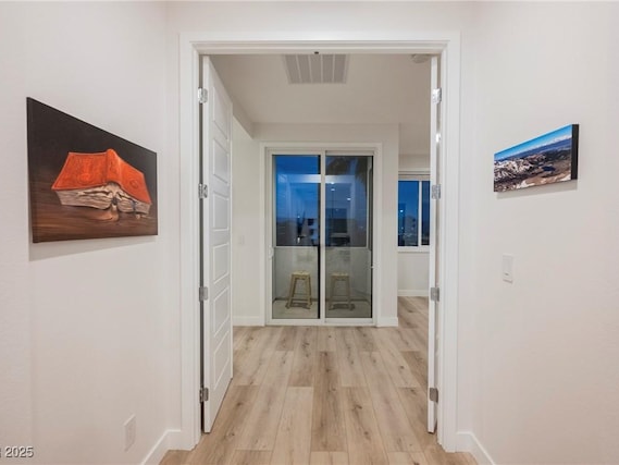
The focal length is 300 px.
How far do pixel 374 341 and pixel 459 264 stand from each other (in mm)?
2153

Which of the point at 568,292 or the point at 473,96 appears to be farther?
the point at 473,96

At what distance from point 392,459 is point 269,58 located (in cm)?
293

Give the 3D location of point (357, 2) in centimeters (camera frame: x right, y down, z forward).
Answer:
(28, -134, 173)

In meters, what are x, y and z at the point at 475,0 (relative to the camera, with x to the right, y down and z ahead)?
(0.96, -1.34, 1.69)

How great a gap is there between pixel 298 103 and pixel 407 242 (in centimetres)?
373

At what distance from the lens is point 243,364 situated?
3006mm

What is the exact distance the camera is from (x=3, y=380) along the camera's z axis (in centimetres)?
89

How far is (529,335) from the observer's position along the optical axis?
129 centimetres

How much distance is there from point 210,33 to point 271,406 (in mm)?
2563

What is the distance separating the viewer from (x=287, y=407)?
226 cm

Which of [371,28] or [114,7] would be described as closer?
[114,7]

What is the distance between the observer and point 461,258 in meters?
1.75

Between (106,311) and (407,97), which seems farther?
(407,97)

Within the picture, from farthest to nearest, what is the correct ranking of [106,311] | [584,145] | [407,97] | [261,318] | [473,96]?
[261,318], [407,97], [473,96], [106,311], [584,145]

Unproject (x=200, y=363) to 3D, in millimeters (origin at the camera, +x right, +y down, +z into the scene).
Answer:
(-675, 816, 1887)

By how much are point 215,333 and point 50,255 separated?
4.09 feet

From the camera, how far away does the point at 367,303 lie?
14.0ft

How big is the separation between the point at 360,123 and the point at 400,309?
3045 mm

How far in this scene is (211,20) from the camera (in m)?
1.78

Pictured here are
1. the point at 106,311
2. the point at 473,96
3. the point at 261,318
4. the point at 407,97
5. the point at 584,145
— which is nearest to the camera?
the point at 584,145

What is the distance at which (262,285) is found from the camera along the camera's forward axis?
13.4 feet

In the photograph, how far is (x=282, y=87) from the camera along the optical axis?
294cm
